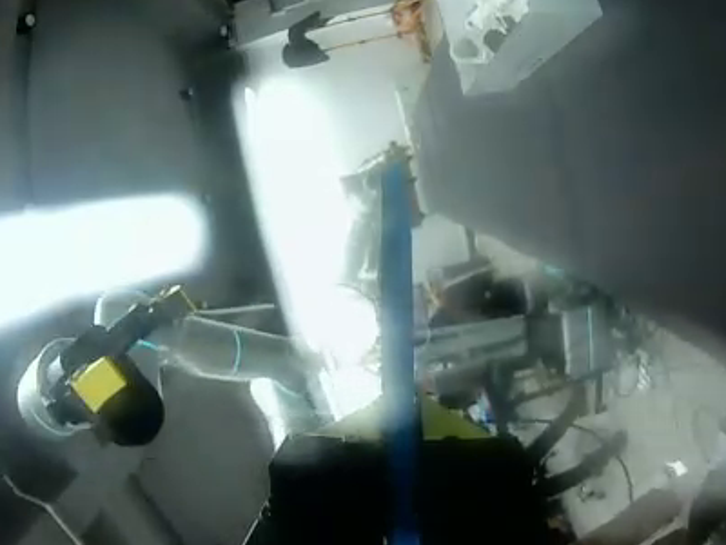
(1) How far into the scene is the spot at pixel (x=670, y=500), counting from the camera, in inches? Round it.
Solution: approx. 49 in
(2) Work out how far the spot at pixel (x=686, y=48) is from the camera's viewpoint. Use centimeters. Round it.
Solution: approx. 20 cm
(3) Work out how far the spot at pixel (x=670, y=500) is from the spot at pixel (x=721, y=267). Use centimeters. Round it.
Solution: approx. 199 cm
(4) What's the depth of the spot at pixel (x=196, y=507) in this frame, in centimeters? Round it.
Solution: approx. 295 cm
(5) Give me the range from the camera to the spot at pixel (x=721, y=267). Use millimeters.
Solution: approx. 242 mm
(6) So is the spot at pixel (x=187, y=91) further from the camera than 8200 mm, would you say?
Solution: no
